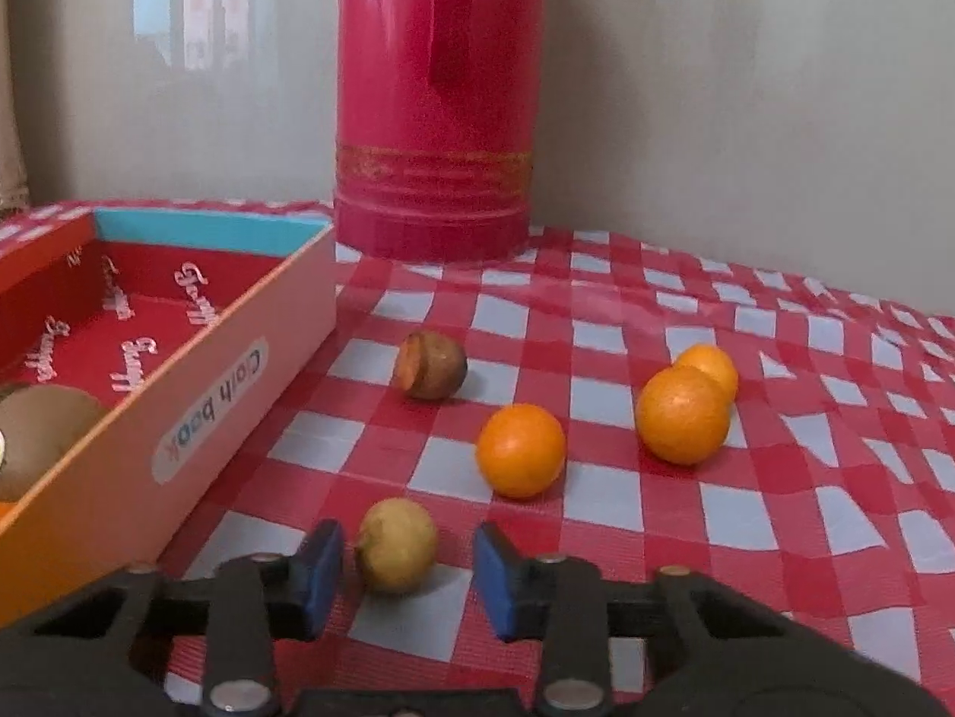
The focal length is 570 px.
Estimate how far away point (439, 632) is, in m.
0.150
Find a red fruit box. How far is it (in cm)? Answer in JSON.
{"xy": [185, 317], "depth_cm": 29.3}
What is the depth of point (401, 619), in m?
0.153
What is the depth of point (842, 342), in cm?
29.2
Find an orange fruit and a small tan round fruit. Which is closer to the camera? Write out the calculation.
Orange fruit: at (522, 444), depth ~ 18.2 cm
Small tan round fruit: at (395, 543), depth ~ 15.0 cm
Depths: 15.0 < 18.2
Closer to the camera: small tan round fruit
